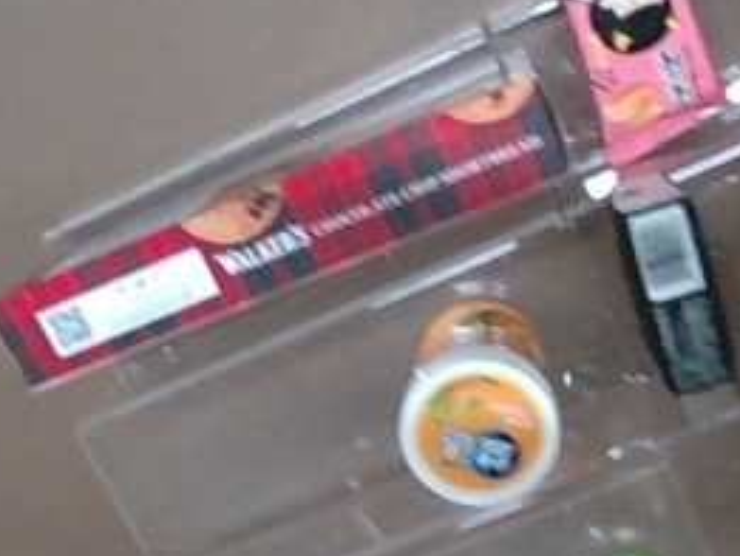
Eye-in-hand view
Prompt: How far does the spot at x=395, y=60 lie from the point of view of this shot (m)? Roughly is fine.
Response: ~0.52 meters

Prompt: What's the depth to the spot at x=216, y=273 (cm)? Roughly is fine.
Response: ~44 centimeters

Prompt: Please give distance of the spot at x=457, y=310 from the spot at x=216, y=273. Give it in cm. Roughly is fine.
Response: ~10 centimeters

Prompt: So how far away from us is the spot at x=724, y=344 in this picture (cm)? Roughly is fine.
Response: ~38 centimeters

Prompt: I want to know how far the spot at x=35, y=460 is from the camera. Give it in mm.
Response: ~592 millimeters

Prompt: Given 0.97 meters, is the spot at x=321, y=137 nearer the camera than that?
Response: Yes

